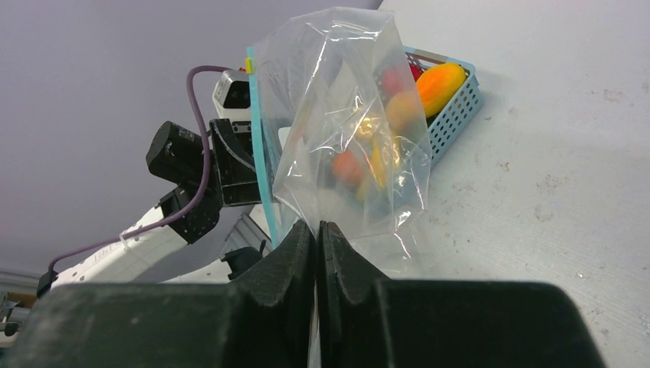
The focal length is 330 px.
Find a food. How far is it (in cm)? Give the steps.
Pixel: (438, 83)
Opposite edges: (422, 74), (451, 97)
Apparent size = sqrt((451 - 422)^2 + (97 - 74)^2) = 37 px
Actual size: about 5.9 cm
Depth = focal length * actual size / apparent size = 330 * 5.9 / 37 = 52.6 cm
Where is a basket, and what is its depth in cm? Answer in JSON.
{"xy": [464, 106], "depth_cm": 54.5}
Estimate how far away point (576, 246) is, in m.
0.41
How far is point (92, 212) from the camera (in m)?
0.70
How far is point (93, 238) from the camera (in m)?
0.72
